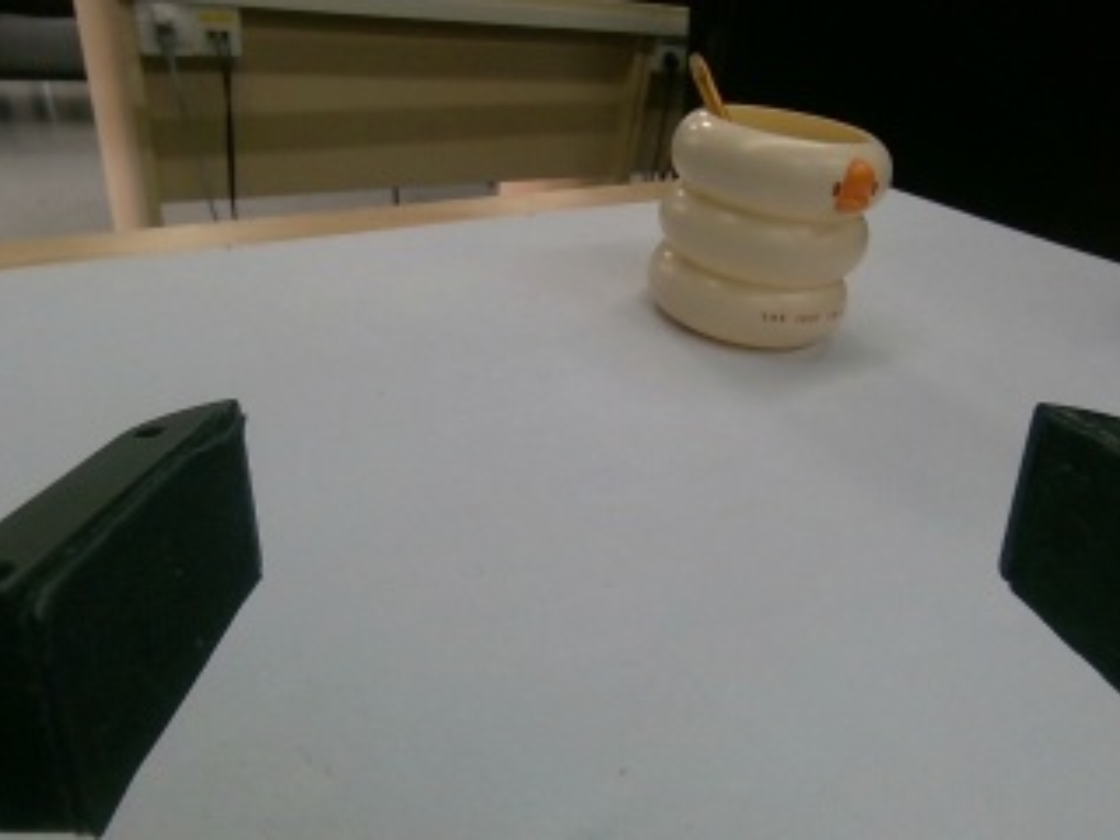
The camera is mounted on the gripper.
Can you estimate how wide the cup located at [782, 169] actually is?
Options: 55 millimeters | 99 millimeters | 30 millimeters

99 millimeters

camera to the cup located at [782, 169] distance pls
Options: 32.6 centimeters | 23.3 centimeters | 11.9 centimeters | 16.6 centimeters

32.6 centimeters

